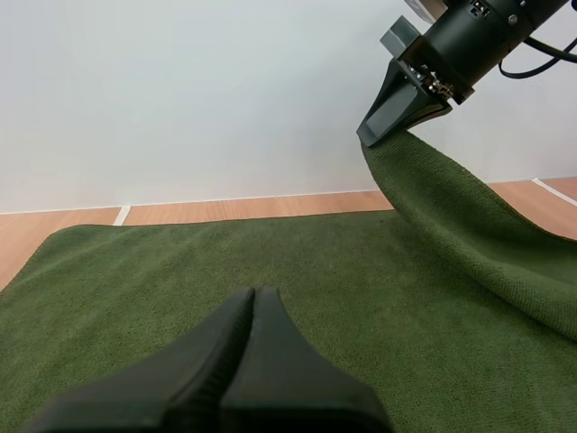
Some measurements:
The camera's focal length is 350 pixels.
[request] Does the surface at 309,138 appear closer to the camera than the towel at 162,279 in this picture? True or false?
[reply] false
[request] Does the surface at 359,301 appear closer to the camera than the surface at 363,94 in this picture? True or false?
[reply] true
[request] Does the surface at 55,337 appear closer to the camera than the surface at 230,317 in this picture? True or false?
[reply] false
[request] Does the surface at 560,189 appear closer to the camera than the surface at 262,85 in this picture? True or false?
[reply] false
[request] What's the as-the-crow-flies distance from the towel at 162,279 to the surface at 560,189? Tell me briefly.
[reply] That's roughly 55.7 cm.
[request] Can you estimate how far the surface at 359,301 is from the surface at 309,138? Tell me briefly.
[reply] It comes to 23.2 cm.
